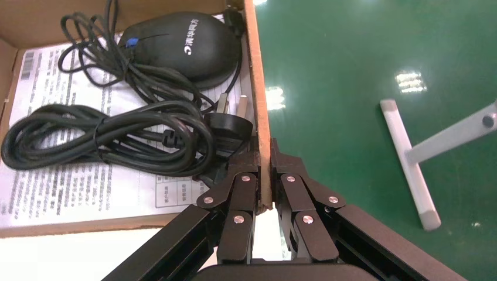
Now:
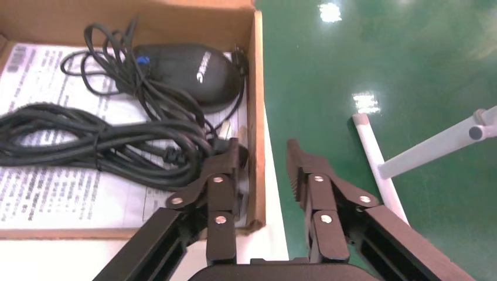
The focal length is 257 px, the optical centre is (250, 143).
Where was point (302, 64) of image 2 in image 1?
[329, 53]
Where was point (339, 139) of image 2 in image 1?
[365, 125]
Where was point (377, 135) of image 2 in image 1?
[405, 121]
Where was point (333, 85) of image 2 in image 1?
[361, 71]
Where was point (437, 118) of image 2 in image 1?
[476, 101]
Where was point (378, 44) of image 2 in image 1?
[412, 25]
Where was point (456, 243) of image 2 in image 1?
[488, 228]
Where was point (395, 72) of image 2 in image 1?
[430, 54]
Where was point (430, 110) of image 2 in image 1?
[468, 92]
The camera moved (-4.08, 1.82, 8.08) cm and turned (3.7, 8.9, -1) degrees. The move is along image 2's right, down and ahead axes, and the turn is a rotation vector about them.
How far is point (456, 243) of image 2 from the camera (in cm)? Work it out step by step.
In image 1: (488, 228)
Lens distortion: small
With the camera's turn undone = (488, 228) rotated by (-3.7, -8.9, 1) degrees = (425, 239)
Disparity in x = 425 − 456 = -31 px
Pixels from centre = 425 − 250 = 175 px
Depth = (focal length × move right − pixels from centre × move ahead) / disparity = (257 × (-4.08) − 175 × 8.08) / (-31) = (-1048.56 − 1414) / (-31) = -2462.56 / (-31) = 79.4 cm
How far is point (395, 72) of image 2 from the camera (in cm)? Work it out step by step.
In image 1: (430, 54)
Lens distortion: small
With the camera's turn undone = (430, 54) rotated by (-3.7, -8.9, 1) degrees = (375, 82)
Disparity in x = 375 − 395 = -20 px
Pixels from centre = 375 − 250 = 125 px
Depth = (focal length × move right − pixels from centre × move ahead) / disparity = (257 × (-4.08) − 125 × 8.08) / (-20) = (-1048.56 − 1010) / (-20) = -2058.56 / (-20) = 102.9 cm
